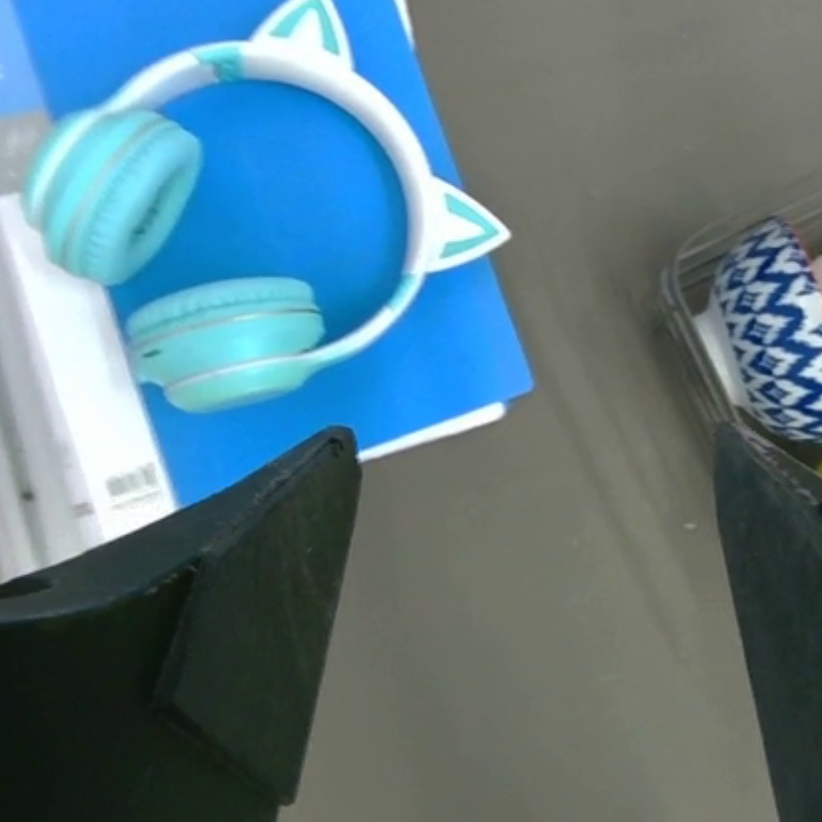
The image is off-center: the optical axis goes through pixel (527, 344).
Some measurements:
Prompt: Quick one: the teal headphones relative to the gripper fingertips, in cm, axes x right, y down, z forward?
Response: (-18.6, -9.8, 19.9)

